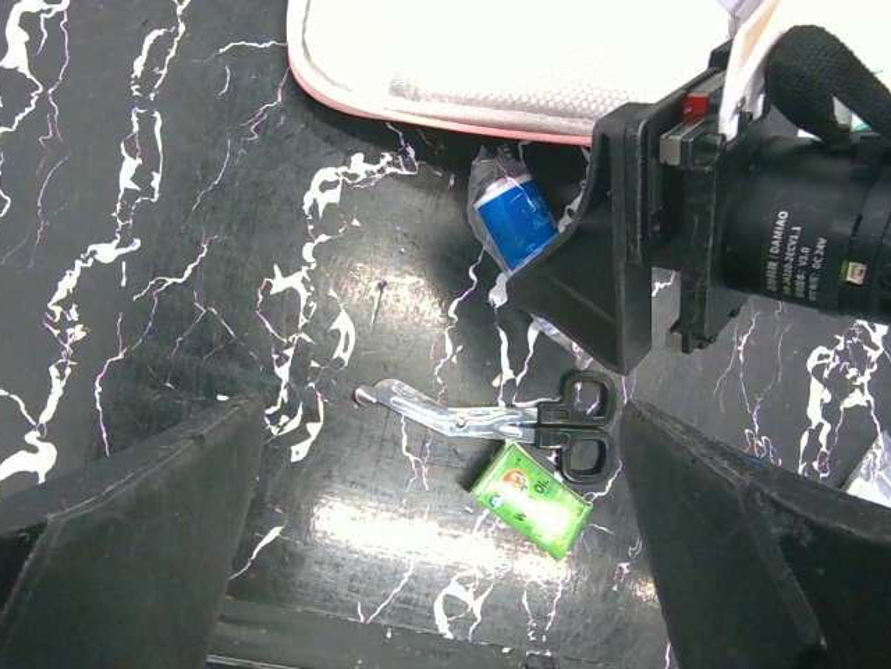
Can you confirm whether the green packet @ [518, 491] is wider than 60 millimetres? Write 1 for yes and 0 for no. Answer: 0
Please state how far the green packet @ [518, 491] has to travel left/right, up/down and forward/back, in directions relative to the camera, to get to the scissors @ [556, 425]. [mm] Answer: 24 millimetres to the right, then 29 millimetres up, then 26 millimetres forward.
